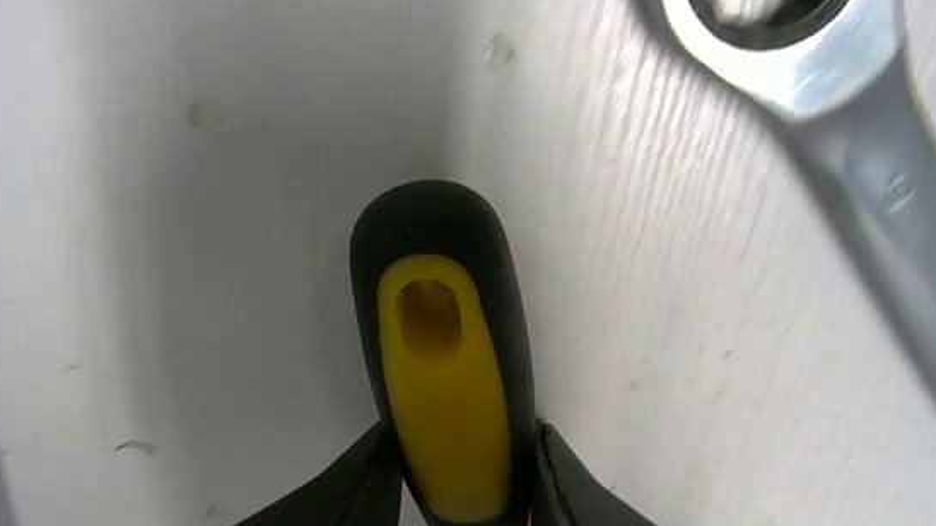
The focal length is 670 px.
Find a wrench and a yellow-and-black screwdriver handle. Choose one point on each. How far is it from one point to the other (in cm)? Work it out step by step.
Wrench: pixel (822, 67), depth ≈ 11.3 cm
Yellow-and-black screwdriver handle: pixel (446, 345), depth ≈ 11.2 cm
Offset across the image ≈ 7.9 cm
Depth offset = 11.3 - 11.2 = 0.1 cm
Straight-line distance = sqrt(offset across the image^2 + depth offset^2) = sqrt(7.9^2 + 0.1^2) = 7.9 cm
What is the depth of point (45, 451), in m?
0.155
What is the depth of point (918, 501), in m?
0.155
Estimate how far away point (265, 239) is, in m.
0.130
